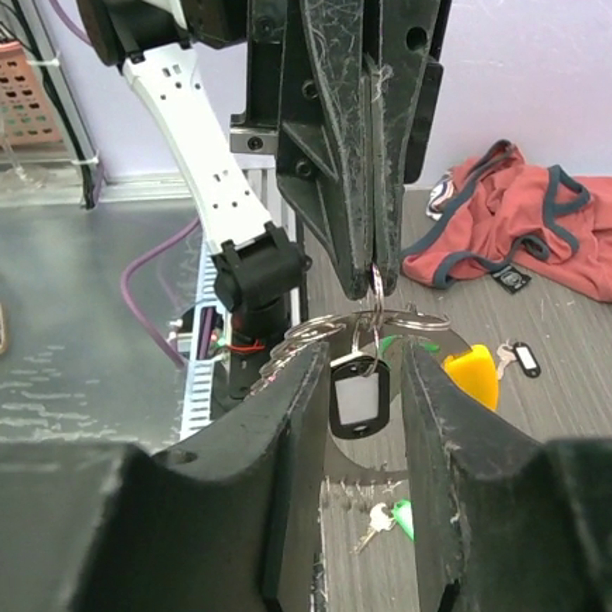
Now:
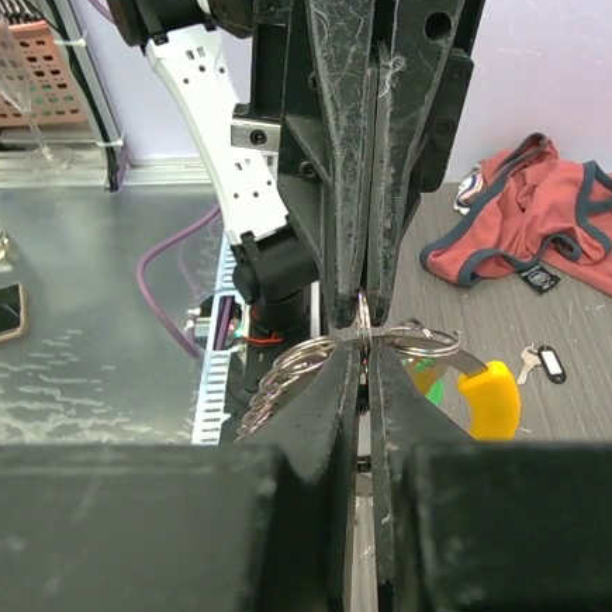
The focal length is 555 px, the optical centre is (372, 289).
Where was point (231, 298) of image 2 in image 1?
[212, 309]
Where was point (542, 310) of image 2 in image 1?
[515, 308]
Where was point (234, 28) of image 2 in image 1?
[210, 40]
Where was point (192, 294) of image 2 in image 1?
[173, 306]
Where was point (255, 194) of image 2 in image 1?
[234, 204]
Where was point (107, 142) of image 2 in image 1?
[82, 160]
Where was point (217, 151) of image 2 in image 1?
[195, 164]
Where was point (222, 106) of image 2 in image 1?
[198, 121]
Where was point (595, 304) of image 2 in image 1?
[565, 301]
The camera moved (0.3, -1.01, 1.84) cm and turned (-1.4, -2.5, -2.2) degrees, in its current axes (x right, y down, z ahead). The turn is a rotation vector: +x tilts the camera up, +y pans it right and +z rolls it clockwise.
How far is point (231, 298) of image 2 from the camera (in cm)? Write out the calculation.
Same point in image 1: (212, 309)
Lens distortion: small
Without the rotation = (212, 309) rotated by (1.4, 2.5, 2.2) degrees = (238, 290)
Parallax in y = 290 - 298 = -8 px, too small to triangulate
Depth by eye ≈ 66.6 cm
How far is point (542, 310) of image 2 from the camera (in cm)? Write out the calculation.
Same point in image 1: (515, 308)
Lens distortion: small
Without the rotation = (515, 308) rotated by (1.4, 2.5, 2.2) degrees = (540, 301)
Parallax in y = 301 - 310 = -9 px, too small to triangulate
Depth by eye ≈ 66.7 cm
